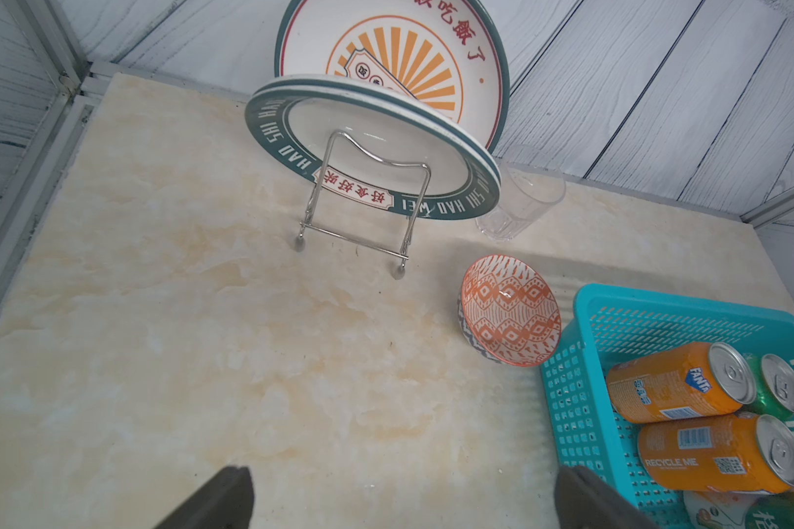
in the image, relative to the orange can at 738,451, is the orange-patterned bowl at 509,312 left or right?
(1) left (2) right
(1)
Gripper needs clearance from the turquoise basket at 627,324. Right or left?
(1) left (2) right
(1)
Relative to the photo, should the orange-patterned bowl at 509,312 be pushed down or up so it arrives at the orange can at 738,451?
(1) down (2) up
(1)
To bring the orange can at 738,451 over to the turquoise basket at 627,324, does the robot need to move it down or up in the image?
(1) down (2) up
(2)
